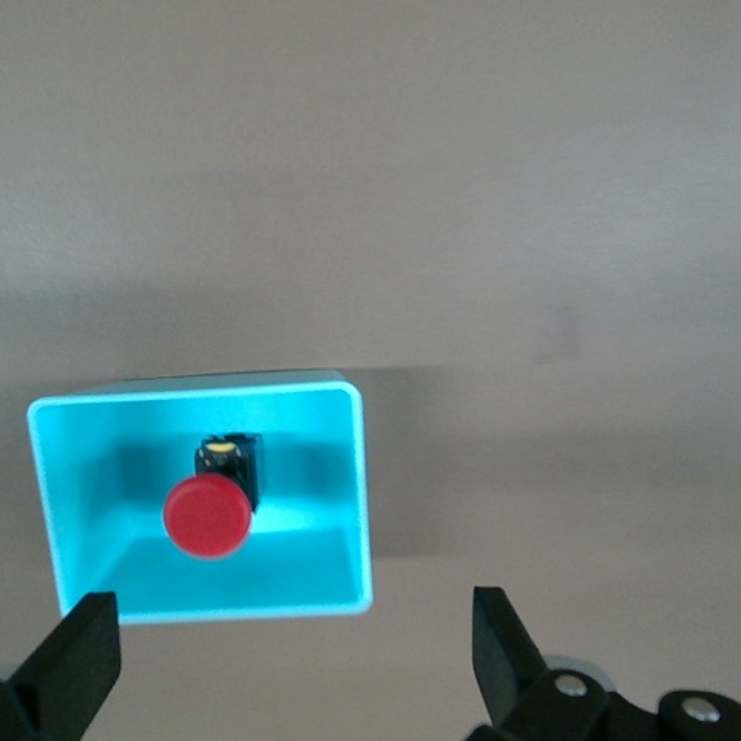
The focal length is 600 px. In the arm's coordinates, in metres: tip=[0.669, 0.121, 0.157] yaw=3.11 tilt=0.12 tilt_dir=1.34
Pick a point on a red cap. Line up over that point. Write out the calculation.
Red cap: pixel (206, 514)
Where the gripper would land: (324, 428)
Gap right in the picture ≈ -0.049 m
Gap up in the picture ≈ -0.015 m
Picture right, in the arm's axes = (cos(yaw), sin(yaw)) = (cos(3.11), sin(3.11)) = (-1.000, 0.032)
Picture up, in the arm's axes = (-sin(yaw), cos(yaw)) = (-0.032, -1.000)
Move = gap right × picture right + gap up × picture up = -0.049 × (-1.000, 0.032) + (-0.015) × (-0.032, -1.000) = (0.049, 0.013) m
New position = tip + move = (0.669, 0.121) + (0.049, 0.013) = (0.718, 0.134) m
Distance to move = √(0.049² + 0.013²) = 0.051 m
Lined up to begin with (within 0.02 m)? 0.051 ≥ 0.02, so no
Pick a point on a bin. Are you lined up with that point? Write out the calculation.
Bin: pixel (355, 496)
Where the gripper would land: (324, 428)
Gap right in the picture ≈ 0.016 m
Gap up in the picture ≈ -0.013 m
Picture right, in the arm's axes = (cos(yaw), sin(yaw)) = (cos(3.11), sin(3.11)) = (-1.000, 0.032)
Picture up, in the arm's axes = (-sin(yaw), cos(yaw)) = (-0.032, -1.000)
Move = gap right × picture right + gap up × picture up = 0.016 × (-1.000, 0.032) + (-0.013) × (-0.032, -1.000) = (-0.016, 0.014) m
New position = tip + move = (0.669, 0.121) + (-0.016, 0.014) = (0.653, 0.135) m
Distance to move = √((-0.016)² + 0.014²) = 0.021 m
Lined up (within 0.02 m)? 0.021 ≥ 0.02, so no
